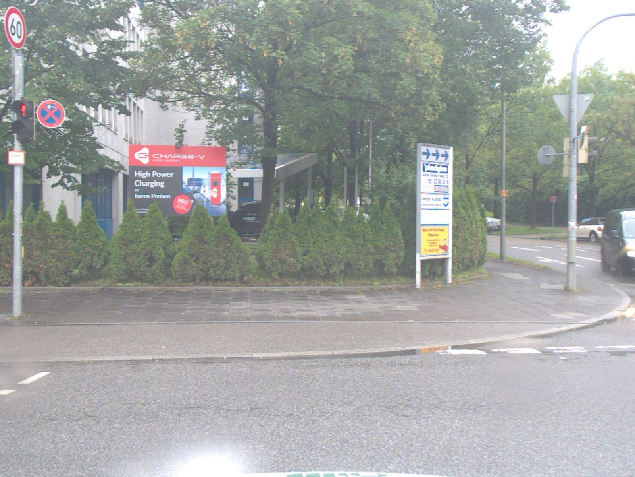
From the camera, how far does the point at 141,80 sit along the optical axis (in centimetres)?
1364

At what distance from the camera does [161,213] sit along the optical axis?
41.0 feet

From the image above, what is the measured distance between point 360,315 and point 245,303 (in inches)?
81.0

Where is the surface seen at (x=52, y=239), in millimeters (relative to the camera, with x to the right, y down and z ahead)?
(-5009, 20, 12006)

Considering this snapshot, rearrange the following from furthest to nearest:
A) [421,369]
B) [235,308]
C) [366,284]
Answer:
[366,284] → [235,308] → [421,369]

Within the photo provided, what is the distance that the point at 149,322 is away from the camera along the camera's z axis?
9.49 metres

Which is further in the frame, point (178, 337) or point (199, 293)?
point (199, 293)

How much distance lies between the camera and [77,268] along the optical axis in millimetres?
12129

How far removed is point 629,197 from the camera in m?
54.2

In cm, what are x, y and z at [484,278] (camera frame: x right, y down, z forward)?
(383, 88, 1479)

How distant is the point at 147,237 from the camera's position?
12.3 meters

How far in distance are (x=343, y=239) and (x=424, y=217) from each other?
1753 millimetres

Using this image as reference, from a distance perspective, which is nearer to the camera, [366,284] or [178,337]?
[178,337]

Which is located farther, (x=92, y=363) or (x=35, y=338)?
(x=35, y=338)

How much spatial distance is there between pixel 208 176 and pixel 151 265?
86.5 inches

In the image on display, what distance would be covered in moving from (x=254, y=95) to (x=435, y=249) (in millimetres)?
5021

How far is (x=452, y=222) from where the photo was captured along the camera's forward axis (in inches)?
539

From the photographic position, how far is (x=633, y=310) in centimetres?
1146

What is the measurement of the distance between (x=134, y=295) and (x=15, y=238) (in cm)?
253

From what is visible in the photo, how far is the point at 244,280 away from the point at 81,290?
310cm

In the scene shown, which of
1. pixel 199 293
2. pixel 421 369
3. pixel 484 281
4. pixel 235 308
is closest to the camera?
pixel 421 369

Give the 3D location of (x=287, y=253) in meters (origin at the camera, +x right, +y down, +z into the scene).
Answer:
(-0.58, 0.28, 12.61)

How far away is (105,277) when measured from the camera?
12567 millimetres
